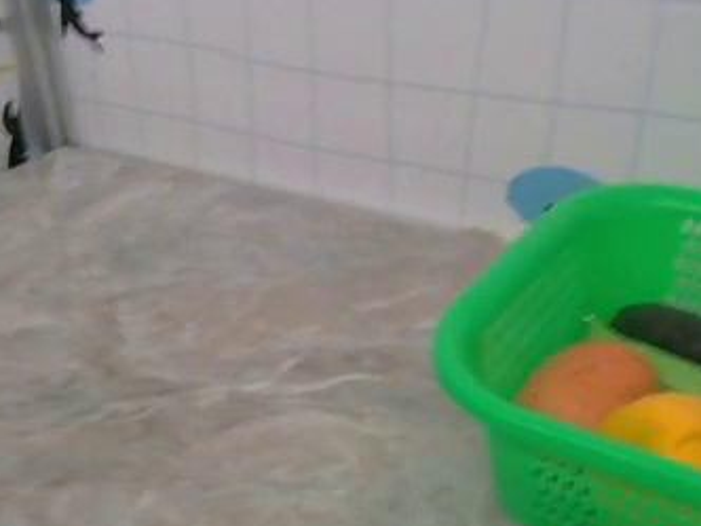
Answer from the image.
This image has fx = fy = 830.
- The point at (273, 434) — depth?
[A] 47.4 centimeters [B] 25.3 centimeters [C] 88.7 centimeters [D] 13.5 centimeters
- [A] 47.4 centimeters
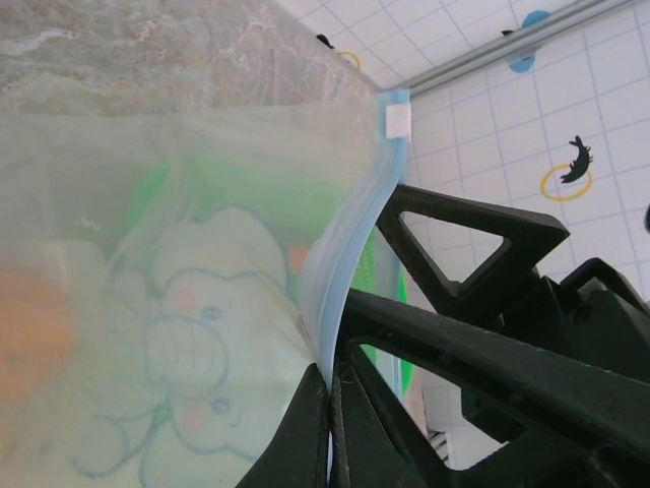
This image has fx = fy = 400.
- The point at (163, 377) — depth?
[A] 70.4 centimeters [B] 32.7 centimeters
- [B] 32.7 centimeters
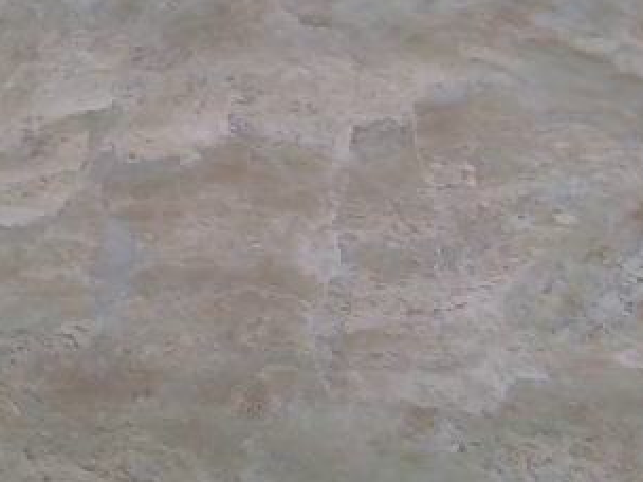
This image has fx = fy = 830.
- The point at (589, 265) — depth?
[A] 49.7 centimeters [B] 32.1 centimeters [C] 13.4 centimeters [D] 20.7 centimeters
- [D] 20.7 centimeters
